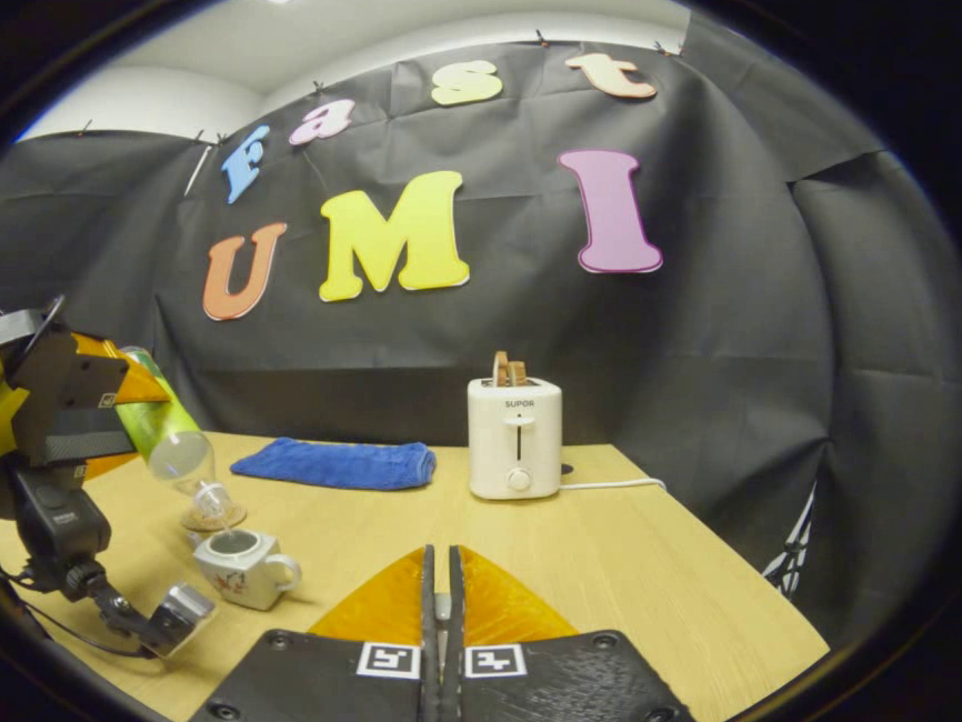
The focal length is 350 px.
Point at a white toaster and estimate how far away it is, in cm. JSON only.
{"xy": [515, 413], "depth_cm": 42.3}
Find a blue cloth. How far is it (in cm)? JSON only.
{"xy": [308, 463], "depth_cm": 56.1}
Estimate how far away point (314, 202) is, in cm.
73.7
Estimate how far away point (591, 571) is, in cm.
25.8
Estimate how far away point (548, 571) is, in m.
0.270
